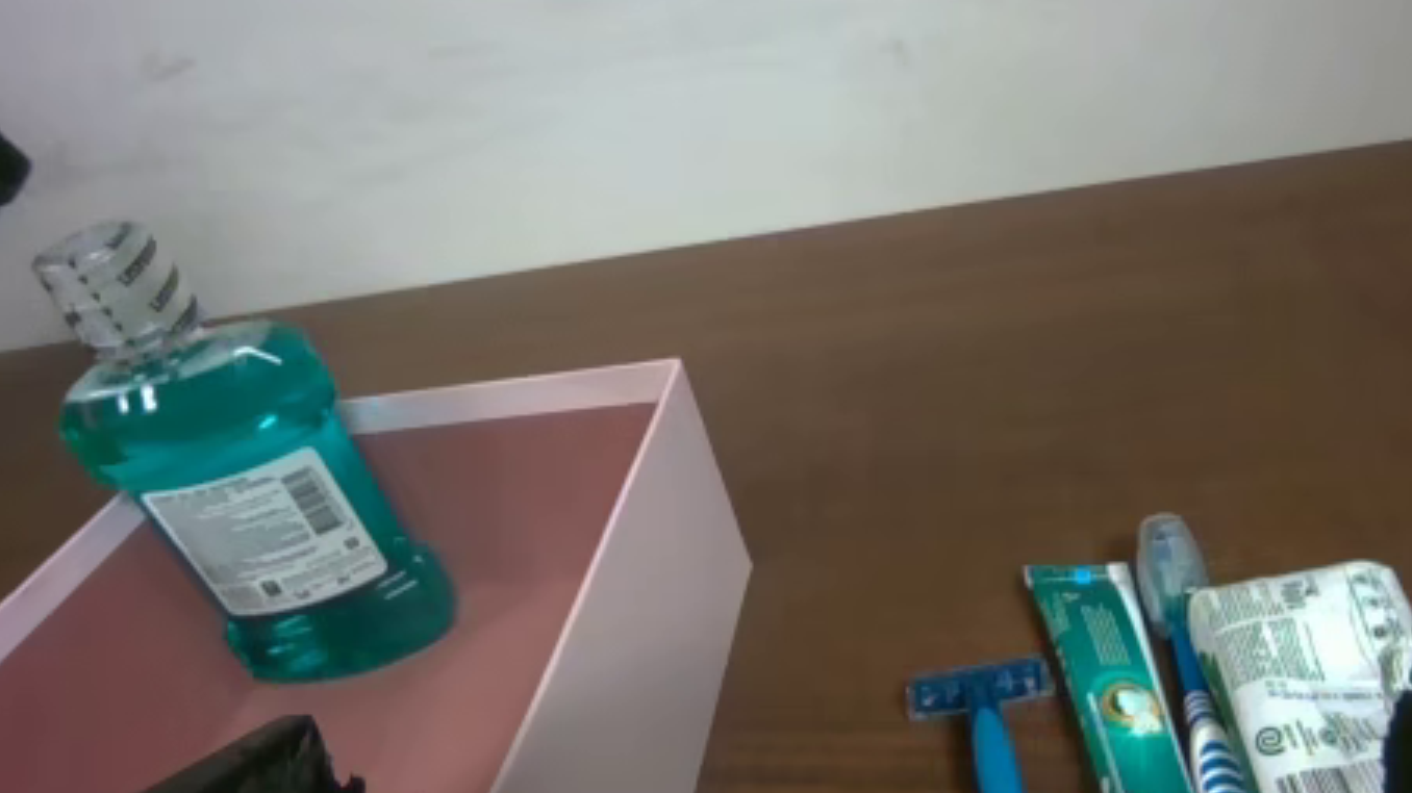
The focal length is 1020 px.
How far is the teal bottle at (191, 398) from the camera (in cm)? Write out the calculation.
True span ≈ 16.2 cm
Opposite edges: (66, 242), (398, 656)
Span in the image = √((398 − 66)² + (656 − 242)²) = 531 px
Depth = focal length × true span / span in the image = 1020 × 16.2 / 531 = 31.1 cm
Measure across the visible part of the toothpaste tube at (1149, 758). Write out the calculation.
True span ≈ 2.1 cm
Opposite edges: (1098, 775), (1178, 749)
Span in the image = √((1178 − 1098)² + (775 − 749)²) = 84 px
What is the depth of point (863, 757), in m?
0.298
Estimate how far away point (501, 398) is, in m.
0.348
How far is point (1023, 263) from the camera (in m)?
0.538
